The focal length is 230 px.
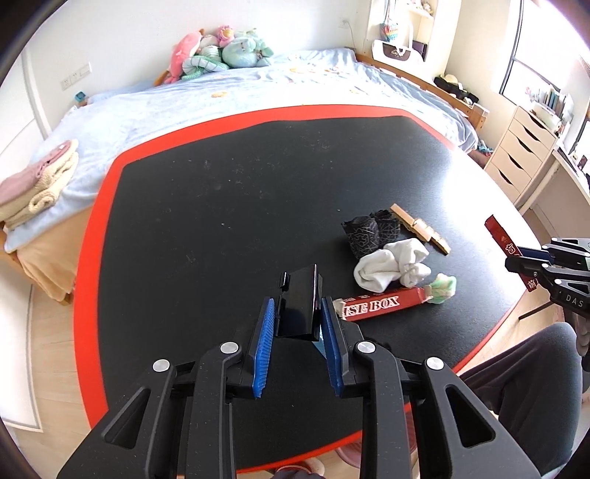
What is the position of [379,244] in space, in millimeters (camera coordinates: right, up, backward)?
(79, 5, -208)

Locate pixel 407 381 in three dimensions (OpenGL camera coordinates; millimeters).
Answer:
(38, -46, -63)

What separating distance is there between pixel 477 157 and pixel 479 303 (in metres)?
1.762

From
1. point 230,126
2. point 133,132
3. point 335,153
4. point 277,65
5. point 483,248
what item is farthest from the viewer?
point 277,65

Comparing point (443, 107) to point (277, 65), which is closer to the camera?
point (443, 107)

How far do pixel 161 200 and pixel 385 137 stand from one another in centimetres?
39.0

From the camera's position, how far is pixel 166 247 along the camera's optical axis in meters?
0.214

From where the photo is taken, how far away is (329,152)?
319mm

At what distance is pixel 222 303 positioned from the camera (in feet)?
0.611

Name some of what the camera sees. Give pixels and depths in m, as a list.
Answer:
- black sock [371, 230]: 0.195 m
- bed [229, 100]: 0.605 m
- white sock [391, 265]: 0.180 m
- black table [221, 221]: 0.236 m

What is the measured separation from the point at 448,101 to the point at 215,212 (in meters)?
1.155

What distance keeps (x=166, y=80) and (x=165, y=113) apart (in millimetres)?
612

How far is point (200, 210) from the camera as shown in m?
0.244

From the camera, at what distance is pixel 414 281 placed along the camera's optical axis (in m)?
0.182

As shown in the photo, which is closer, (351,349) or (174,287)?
(351,349)

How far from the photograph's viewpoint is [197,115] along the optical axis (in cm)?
54.0

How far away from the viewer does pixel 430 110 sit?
2.224 feet

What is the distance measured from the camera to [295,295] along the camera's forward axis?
0.122 meters
